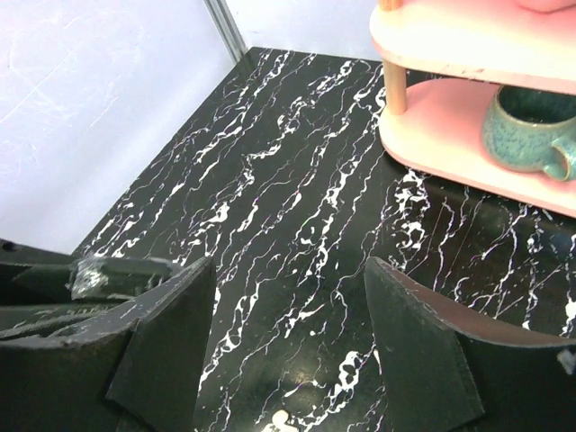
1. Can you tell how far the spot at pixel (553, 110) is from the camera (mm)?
409 millimetres
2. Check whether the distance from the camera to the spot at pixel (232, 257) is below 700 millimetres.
yes
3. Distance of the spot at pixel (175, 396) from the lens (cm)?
10.1 centimetres
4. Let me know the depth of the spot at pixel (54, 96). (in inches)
22.8 inches
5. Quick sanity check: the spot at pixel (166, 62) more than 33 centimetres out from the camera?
yes
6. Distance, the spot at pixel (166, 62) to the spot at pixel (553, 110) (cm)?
67.2 centimetres
